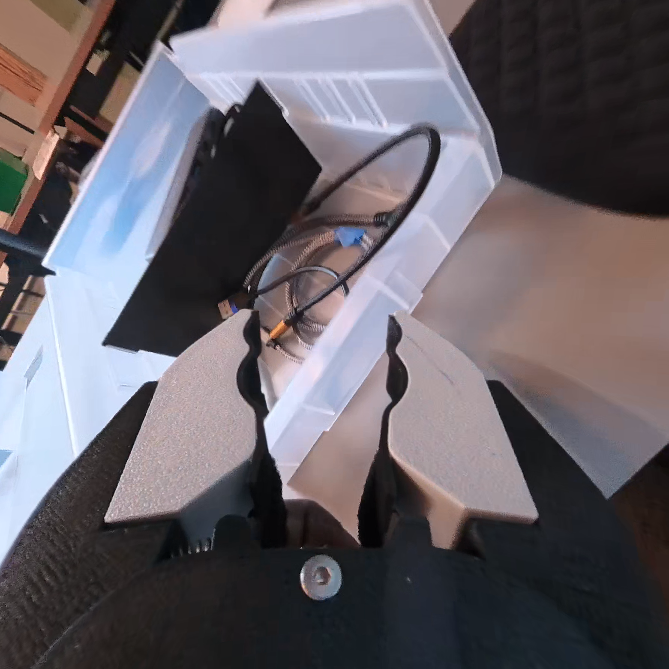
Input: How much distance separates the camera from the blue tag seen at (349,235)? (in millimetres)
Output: 217mm
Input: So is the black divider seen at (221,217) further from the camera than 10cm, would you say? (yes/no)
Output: yes
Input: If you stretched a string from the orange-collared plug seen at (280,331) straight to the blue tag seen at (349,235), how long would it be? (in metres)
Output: 0.075m
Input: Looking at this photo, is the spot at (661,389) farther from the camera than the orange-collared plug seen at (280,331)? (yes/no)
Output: no
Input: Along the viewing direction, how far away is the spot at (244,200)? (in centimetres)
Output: 23.9cm
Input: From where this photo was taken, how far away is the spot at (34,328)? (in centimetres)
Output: 62.2cm
